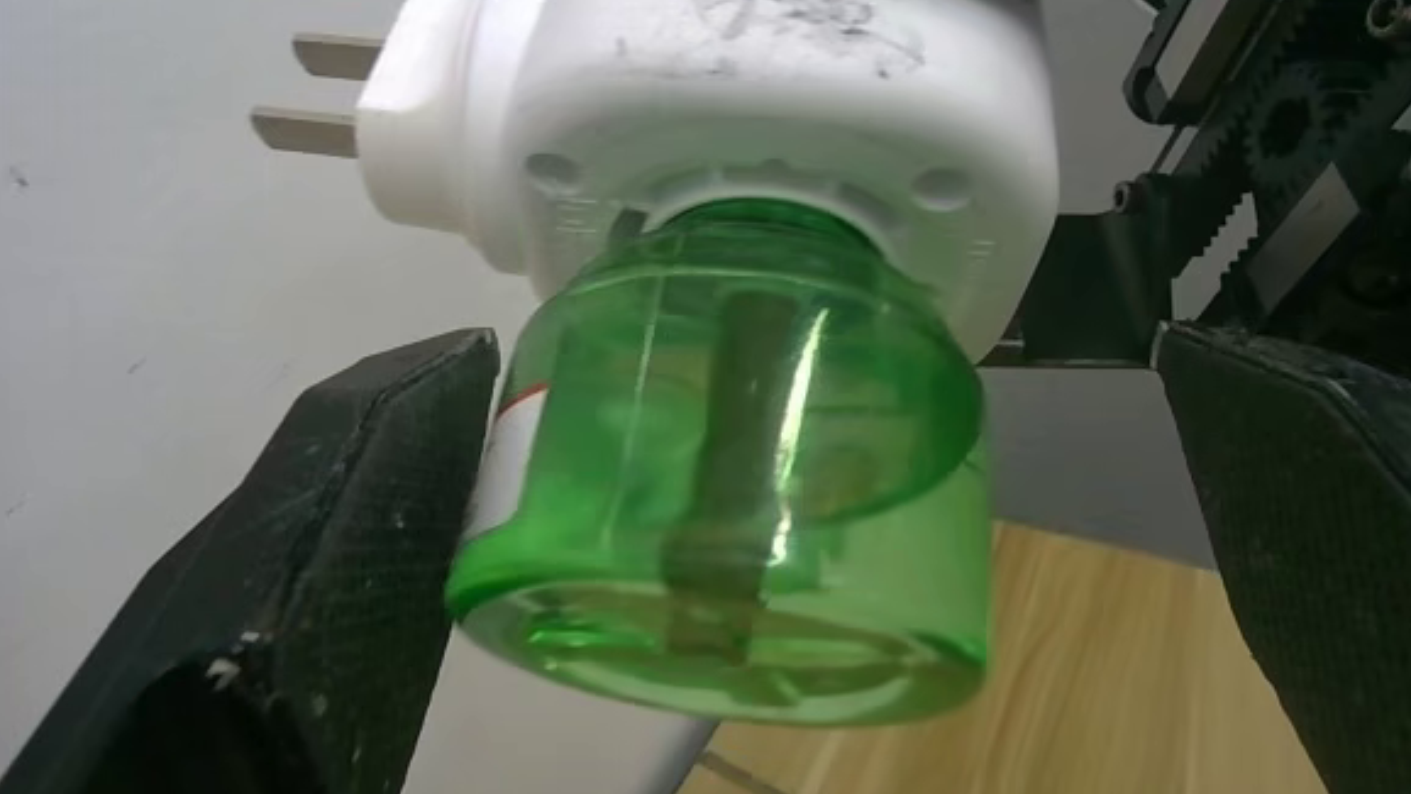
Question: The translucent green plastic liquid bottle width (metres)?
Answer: Something like 0.039 meters.

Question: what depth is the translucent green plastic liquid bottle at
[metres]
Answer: I'd say 0.065 meters.

